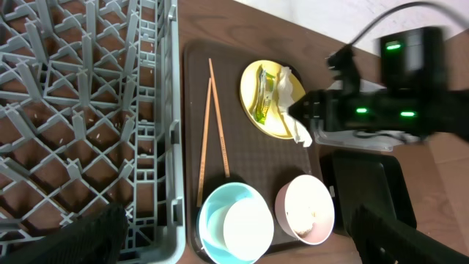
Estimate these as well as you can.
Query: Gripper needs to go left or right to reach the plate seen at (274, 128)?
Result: Hmm, right.
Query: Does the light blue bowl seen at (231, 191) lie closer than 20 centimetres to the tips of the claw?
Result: no
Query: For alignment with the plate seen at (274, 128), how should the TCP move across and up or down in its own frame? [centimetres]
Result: Aligning the claw with the plate seen at (274, 128) in the gripper's own frame takes 8.0 centimetres right and 14.3 centimetres down.
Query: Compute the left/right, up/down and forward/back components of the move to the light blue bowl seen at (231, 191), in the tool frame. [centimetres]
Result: Shift 0.6 centimetres left, 17.0 centimetres down and 21.6 centimetres forward.
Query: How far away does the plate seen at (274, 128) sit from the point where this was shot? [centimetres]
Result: The depth is 50.3 centimetres.
